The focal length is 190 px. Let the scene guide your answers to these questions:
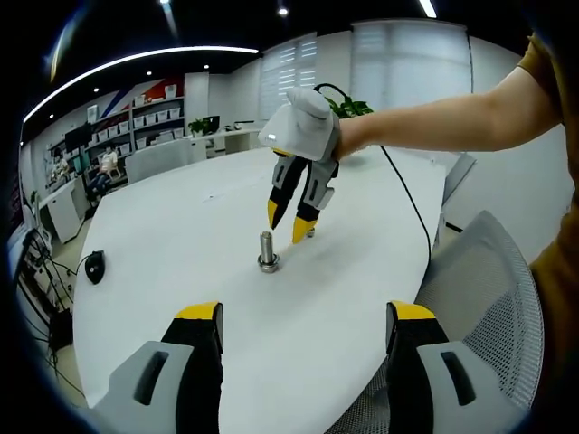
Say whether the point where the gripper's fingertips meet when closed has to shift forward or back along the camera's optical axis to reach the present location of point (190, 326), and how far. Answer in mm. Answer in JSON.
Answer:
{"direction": "back", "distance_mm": 42}

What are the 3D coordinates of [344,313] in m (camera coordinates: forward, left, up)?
(0.238, -0.061, -0.127)

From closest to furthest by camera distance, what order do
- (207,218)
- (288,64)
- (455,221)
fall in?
(207,218), (455,221), (288,64)

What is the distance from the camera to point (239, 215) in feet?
1.498

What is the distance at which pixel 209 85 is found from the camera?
390.7cm

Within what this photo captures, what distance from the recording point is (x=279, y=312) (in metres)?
0.238

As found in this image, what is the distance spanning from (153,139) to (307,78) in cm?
391.0

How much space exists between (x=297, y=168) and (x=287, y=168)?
0.014 metres

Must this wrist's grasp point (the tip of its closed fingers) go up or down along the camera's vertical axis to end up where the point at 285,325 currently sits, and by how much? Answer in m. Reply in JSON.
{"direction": "down", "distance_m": 0.075}

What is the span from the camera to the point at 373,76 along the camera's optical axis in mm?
1867

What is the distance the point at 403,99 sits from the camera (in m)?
1.754

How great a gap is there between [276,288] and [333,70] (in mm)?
3129

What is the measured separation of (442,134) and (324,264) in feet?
0.913

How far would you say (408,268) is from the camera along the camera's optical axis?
0.310 m

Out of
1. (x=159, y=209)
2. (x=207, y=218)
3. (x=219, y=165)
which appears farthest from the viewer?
(x=219, y=165)

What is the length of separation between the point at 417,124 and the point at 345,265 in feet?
0.828

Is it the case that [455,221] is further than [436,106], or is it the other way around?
[455,221]

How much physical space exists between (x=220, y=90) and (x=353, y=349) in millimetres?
6082

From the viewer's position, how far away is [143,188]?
649mm

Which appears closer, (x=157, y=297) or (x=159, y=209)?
(x=157, y=297)

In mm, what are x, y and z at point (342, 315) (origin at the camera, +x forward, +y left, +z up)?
(236, -58, -128)

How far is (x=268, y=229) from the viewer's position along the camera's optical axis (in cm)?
41.1

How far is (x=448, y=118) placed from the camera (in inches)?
6.50

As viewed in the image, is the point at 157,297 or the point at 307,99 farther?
the point at 157,297

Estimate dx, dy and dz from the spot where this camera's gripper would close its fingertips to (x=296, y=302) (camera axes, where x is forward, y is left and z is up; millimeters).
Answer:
(138, 9, -56)

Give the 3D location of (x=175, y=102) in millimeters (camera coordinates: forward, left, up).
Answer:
(3460, 3217, 3091)

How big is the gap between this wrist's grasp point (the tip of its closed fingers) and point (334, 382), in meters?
0.129
